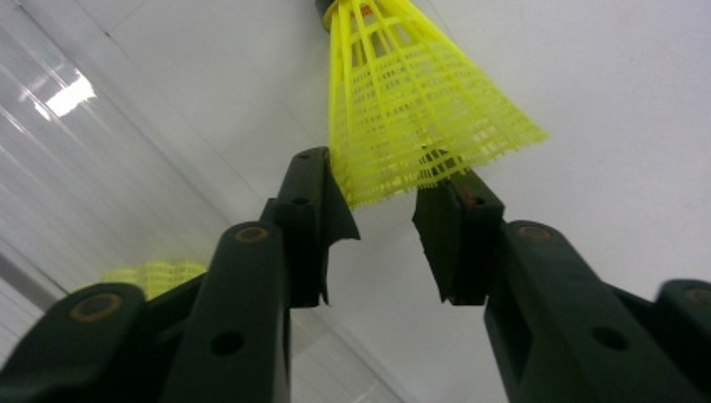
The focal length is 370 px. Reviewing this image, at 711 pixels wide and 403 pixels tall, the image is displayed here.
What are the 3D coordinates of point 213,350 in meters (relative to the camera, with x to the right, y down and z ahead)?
(-0.020, 0.021, 0.052)

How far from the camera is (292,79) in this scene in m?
0.12

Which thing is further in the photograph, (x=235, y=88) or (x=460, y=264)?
(x=235, y=88)

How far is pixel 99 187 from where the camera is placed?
128mm

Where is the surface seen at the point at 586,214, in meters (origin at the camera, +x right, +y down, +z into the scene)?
(0.094, 0.005, 0.148)

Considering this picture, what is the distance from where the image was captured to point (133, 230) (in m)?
0.13

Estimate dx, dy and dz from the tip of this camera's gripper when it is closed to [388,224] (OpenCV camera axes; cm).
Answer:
(0.8, 1.3, 3.4)

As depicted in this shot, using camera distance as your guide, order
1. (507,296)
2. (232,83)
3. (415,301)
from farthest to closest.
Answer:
(415,301), (232,83), (507,296)

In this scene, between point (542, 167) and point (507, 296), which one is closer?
point (507, 296)

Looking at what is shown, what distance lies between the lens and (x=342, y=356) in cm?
15.6

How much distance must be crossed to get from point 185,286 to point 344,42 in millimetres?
69

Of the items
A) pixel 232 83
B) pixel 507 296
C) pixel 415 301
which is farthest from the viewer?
pixel 415 301

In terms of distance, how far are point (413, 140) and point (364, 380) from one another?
122 millimetres

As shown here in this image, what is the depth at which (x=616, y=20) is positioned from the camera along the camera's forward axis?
0.13 meters

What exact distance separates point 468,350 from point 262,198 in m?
0.11

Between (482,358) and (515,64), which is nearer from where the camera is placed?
(515,64)

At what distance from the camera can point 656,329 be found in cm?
6.5

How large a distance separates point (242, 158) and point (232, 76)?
28 mm

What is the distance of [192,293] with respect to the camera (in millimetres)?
71

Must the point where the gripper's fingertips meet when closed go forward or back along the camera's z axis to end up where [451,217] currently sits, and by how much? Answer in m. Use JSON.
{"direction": "back", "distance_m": 0.023}

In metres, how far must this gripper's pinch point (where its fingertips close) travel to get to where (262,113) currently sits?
0.05

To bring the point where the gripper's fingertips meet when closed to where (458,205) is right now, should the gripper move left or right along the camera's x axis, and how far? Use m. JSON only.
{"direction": "right", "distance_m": 0.018}

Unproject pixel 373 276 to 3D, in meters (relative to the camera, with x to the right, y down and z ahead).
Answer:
(0.007, 0.030, 0.147)

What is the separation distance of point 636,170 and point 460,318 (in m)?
0.09

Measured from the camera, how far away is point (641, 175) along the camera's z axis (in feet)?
0.48

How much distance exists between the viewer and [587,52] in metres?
0.13

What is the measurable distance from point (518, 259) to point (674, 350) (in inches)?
1.10
